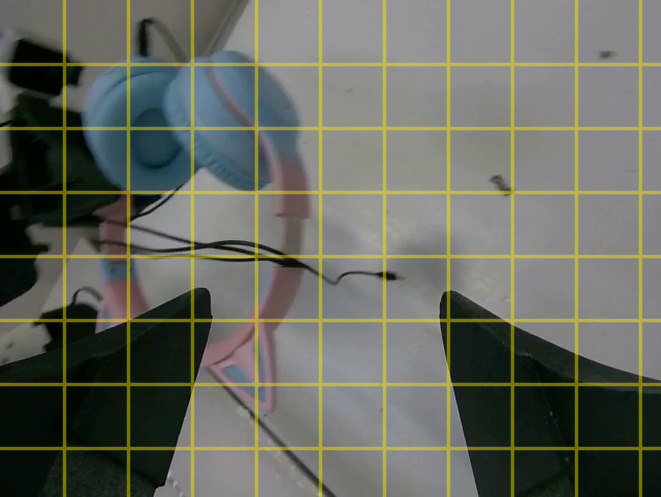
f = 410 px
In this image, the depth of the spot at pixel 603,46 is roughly 416 mm.
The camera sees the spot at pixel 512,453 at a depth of 86 mm.
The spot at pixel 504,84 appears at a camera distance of 457 mm.
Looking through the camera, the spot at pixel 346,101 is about 555 mm away.
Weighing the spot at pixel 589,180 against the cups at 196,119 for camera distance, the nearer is the cups at 196,119.
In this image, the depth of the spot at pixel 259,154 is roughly 233 mm.
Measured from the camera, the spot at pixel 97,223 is 337 mm away.
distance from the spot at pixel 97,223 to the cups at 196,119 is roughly 177 mm
